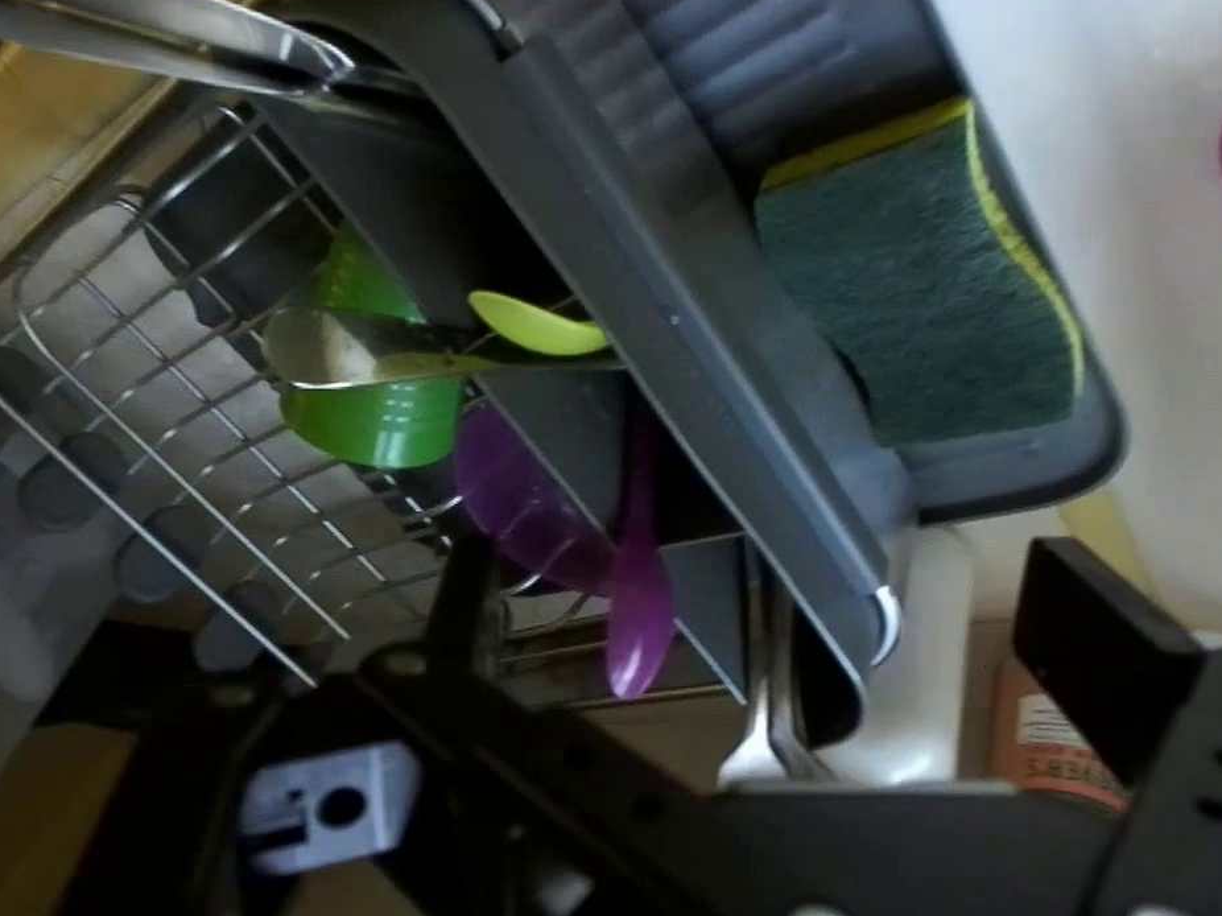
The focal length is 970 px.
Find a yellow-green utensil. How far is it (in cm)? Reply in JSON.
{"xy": [548, 334], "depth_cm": 26.6}
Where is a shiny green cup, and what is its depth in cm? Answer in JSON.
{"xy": [384, 426], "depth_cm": 37.5}
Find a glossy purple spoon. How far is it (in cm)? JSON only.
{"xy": [643, 598], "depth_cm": 31.5}
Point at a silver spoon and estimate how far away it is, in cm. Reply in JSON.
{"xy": [331, 350], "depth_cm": 29.5}
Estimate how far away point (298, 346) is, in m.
0.30
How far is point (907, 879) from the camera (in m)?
0.09
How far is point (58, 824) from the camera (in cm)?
104.5
